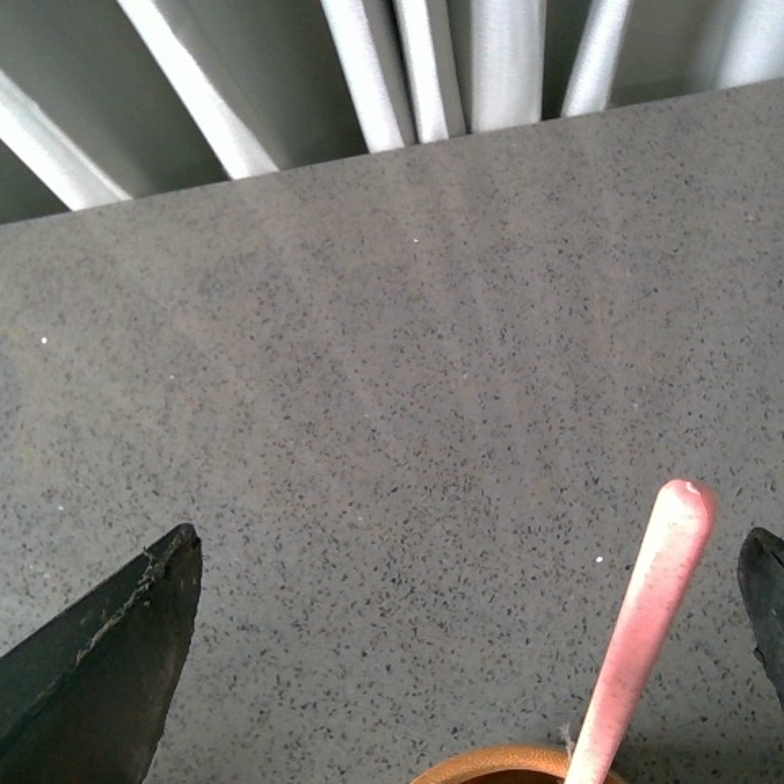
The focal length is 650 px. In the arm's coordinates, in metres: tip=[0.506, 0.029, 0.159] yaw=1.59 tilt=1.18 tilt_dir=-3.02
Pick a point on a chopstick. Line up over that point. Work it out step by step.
Chopstick: pixel (639, 629)
Going straight down, the gripper lands at: (544, 746)
Error right in the picture ≈ 0.024 m
Error up in the picture ≈ -0.011 m (as if seen from straight overhead; perspective puts the point's pixel above the landing spot)
Picture right, in the arm's axes = (cos(yaw), sin(yaw)) = (cos(1.59), sin(1.59)) = (-0.019, 1.000)
Picture up, in the arm's axes = (-sin(yaw), cos(yaw)) = (-1.000, -0.019)
Move = error right * picture right + error up * picture up = 0.024 * (-0.019, 1.000) + (-0.011) * (-1.000, -0.019) = (0.011, 0.024) m
Target = tip + move = (0.506, 0.029) + (0.011, 0.024) = (0.517, 0.053) m
Distance to move = sqrt(0.011^2 + 0.024^2) = 0.026 m
Already lined up (within 0.02 m)? 0.026 >= 0.02, so no
